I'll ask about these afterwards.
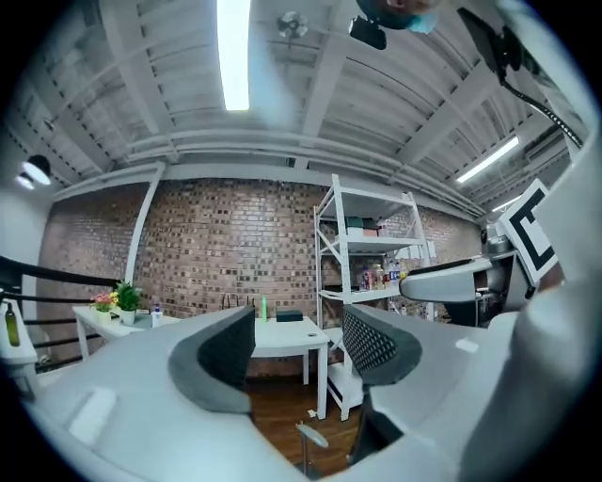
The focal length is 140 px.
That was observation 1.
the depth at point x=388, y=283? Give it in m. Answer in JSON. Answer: {"estimate_m": 1.14}
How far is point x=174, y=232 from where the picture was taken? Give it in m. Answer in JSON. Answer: {"estimate_m": 1.29}
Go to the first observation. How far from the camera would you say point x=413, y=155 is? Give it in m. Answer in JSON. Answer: {"estimate_m": 1.50}
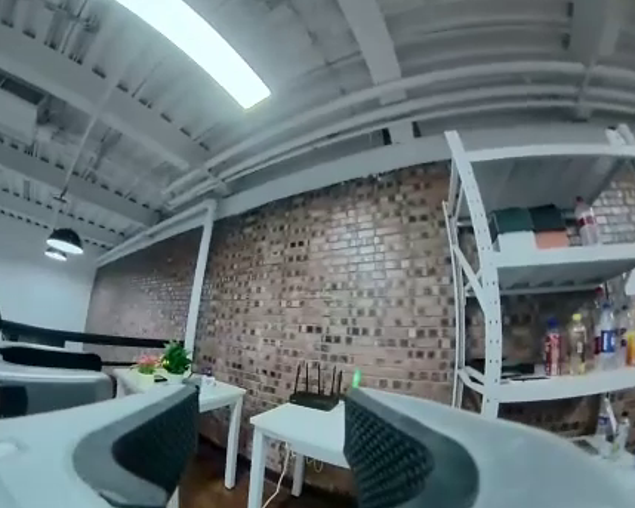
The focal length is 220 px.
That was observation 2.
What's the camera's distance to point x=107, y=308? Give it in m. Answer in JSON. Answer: {"estimate_m": 3.13}
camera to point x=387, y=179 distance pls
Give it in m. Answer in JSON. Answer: {"estimate_m": 1.63}
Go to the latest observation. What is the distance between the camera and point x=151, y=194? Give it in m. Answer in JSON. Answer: {"estimate_m": 2.62}
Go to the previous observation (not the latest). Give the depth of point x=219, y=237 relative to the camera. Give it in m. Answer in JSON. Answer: {"estimate_m": 1.39}
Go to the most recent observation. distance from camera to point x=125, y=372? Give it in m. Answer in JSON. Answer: {"estimate_m": 1.02}
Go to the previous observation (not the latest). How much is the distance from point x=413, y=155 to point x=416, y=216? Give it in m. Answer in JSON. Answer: {"estimate_m": 1.03}
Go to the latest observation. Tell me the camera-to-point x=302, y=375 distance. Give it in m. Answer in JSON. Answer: {"estimate_m": 1.40}
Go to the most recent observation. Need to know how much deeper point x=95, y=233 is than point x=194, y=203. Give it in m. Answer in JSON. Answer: {"estimate_m": 0.66}
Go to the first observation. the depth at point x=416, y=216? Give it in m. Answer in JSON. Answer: {"estimate_m": 1.22}
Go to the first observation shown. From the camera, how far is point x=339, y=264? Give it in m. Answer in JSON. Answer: {"estimate_m": 1.57}
